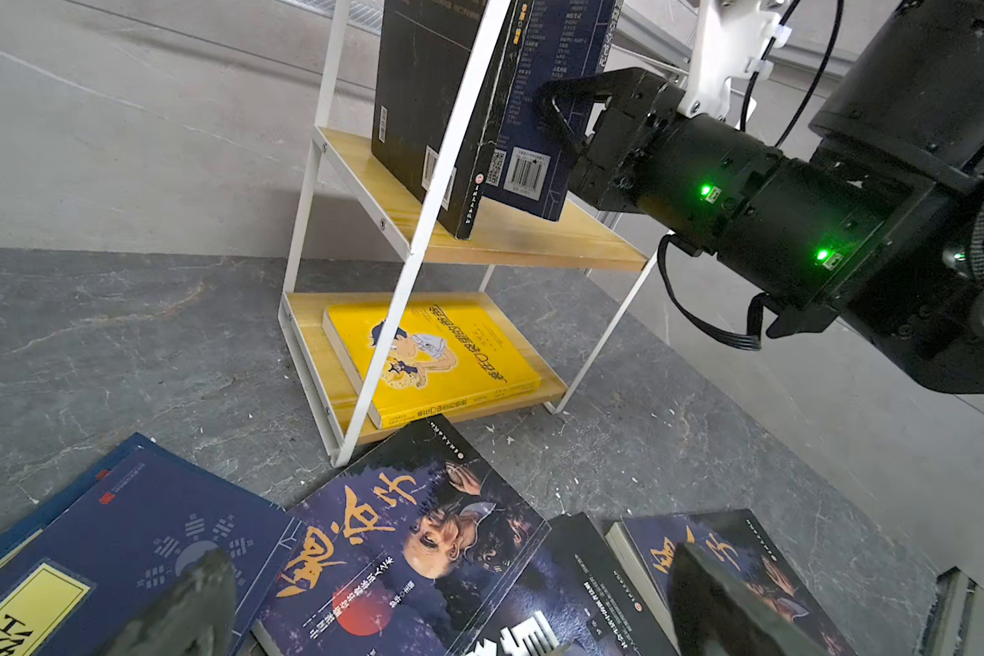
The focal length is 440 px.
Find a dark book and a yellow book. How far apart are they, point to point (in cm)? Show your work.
Dark book: at (424, 537), depth: about 33.0 cm
Yellow book: at (455, 364), depth: about 46.7 cm
Offset in the image plane: about 11.5 cm
Depth offset = 46.7 - 33.0 = 13.7 cm
Distance = sqrt(offset in the image plane^2 + depth offset^2) = sqrt(11.5^2 + 13.7^2) = 17.9 cm
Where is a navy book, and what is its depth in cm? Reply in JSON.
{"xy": [160, 511], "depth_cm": 28.2}
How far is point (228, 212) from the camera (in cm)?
55.0
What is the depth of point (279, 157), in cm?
54.7
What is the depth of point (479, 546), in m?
0.34
